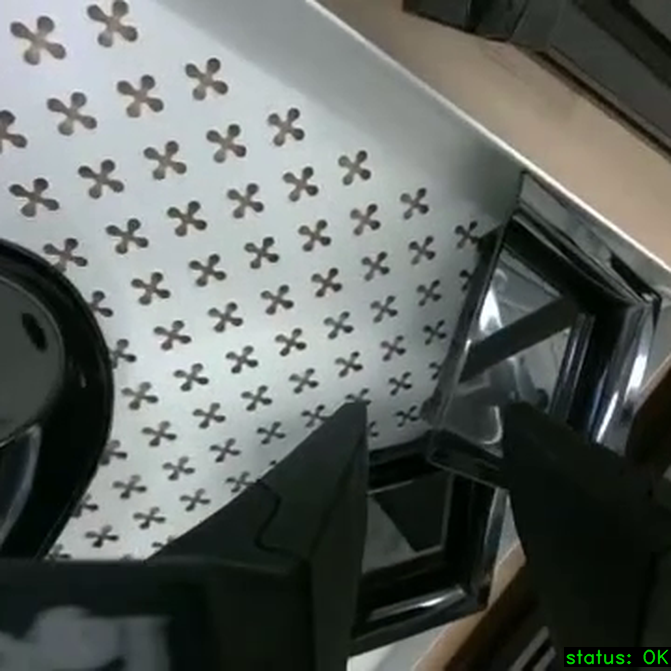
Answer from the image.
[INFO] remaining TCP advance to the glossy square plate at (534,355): 4.5 centimeters.
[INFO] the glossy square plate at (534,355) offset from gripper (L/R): Right: 2.5 centimeters.
